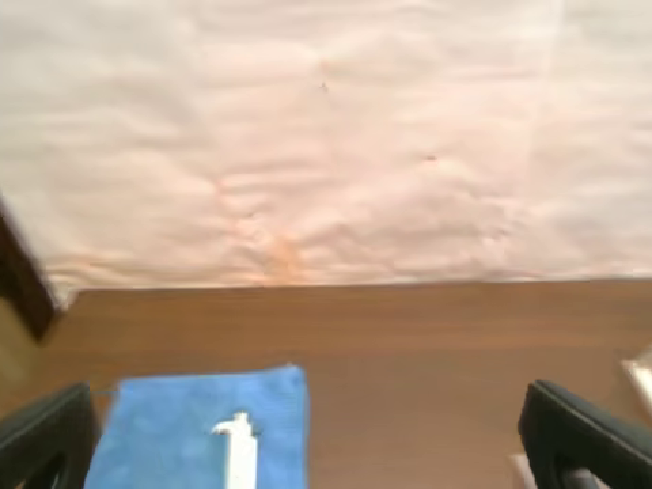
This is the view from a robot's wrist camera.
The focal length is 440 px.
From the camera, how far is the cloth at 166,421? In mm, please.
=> 624 mm
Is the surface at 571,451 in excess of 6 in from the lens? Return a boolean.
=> false
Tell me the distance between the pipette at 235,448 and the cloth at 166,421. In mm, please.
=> 121 mm
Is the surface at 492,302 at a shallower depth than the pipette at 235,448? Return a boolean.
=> false
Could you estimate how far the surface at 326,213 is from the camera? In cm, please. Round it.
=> 73 cm
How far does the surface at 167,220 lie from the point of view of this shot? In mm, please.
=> 740 mm
